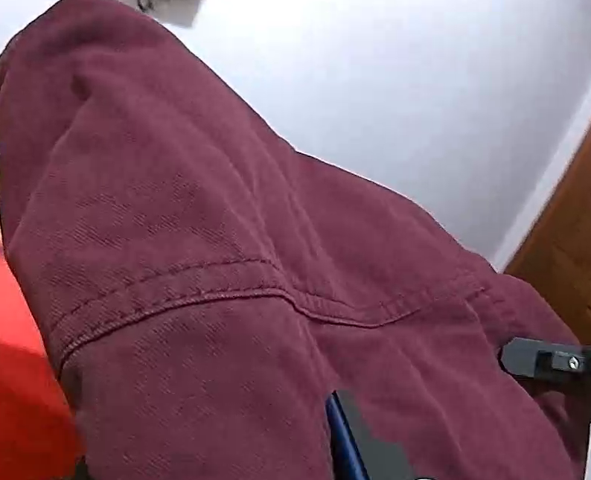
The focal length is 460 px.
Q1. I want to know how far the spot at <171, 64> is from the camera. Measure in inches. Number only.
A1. 5.1

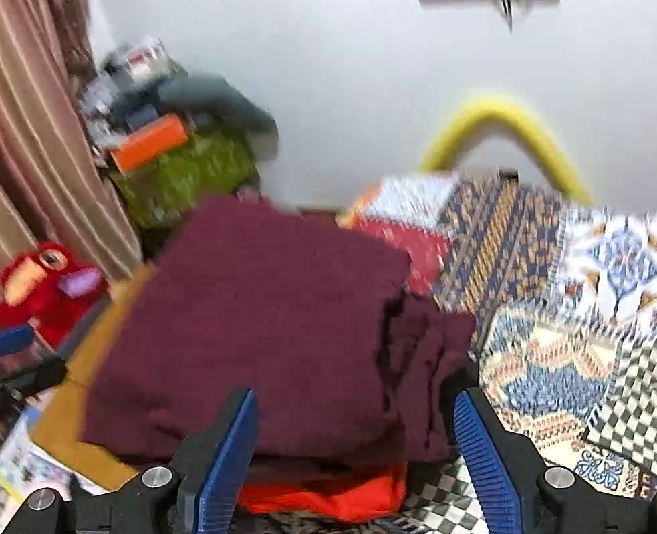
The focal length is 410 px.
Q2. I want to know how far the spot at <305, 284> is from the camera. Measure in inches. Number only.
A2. 12.7

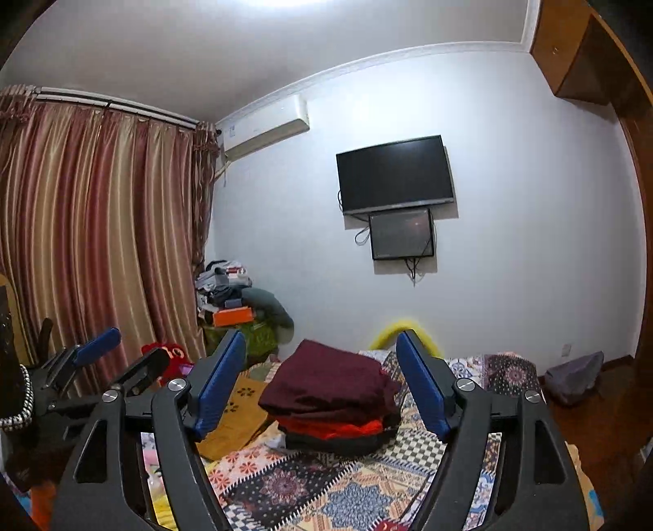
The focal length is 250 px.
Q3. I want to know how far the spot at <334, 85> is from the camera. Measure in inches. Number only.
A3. 61.5

